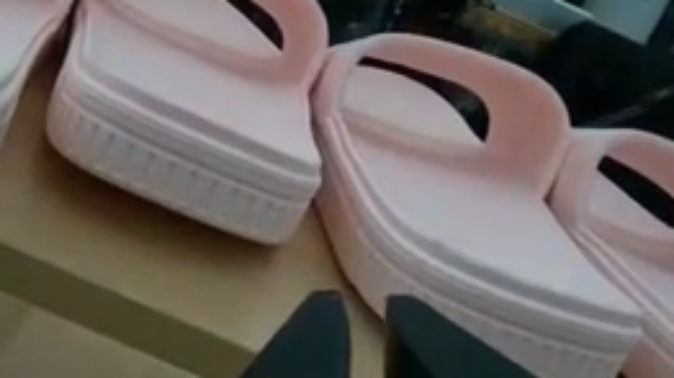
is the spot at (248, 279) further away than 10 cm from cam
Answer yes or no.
Yes.
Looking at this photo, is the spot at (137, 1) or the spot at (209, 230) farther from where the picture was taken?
spot at (137, 1)
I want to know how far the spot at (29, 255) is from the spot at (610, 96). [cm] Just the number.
257.6
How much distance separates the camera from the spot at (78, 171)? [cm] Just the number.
22.6
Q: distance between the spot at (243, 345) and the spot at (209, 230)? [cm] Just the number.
5.3
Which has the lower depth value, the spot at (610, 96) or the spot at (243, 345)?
spot at (243, 345)
